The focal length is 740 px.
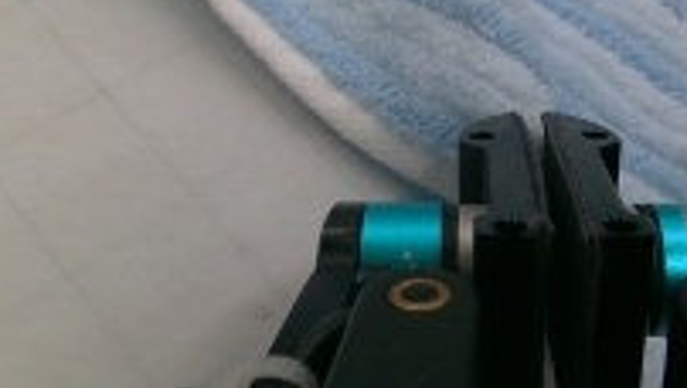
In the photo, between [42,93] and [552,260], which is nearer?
[552,260]

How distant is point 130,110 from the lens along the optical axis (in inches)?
4.86

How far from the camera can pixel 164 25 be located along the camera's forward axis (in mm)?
132

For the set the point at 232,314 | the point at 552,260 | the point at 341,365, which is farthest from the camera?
the point at 232,314

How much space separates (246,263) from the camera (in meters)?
0.112

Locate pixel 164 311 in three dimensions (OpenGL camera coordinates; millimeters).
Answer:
(-24, -16, -108)

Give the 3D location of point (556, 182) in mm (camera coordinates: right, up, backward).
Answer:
(26, 1, -86)

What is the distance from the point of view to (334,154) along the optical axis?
122 millimetres

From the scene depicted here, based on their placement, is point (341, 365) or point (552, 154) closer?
point (341, 365)

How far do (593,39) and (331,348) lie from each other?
0.092 meters

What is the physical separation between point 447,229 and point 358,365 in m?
0.024

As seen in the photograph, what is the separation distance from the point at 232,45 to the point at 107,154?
0.094ft

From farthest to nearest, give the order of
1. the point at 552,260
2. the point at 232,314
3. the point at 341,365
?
1. the point at 232,314
2. the point at 552,260
3. the point at 341,365

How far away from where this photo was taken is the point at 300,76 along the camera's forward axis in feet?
0.415

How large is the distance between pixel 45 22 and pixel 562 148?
0.090 meters

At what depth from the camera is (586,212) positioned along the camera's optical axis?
7.6 cm

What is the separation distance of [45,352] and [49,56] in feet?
0.163

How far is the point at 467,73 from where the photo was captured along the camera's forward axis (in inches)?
4.42

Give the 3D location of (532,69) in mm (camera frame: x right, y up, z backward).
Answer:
(31, 20, -117)

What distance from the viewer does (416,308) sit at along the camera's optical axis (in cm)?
6.9

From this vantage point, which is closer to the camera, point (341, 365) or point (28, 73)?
point (341, 365)

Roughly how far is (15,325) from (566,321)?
0.072 metres

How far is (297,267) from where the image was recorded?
0.369 ft
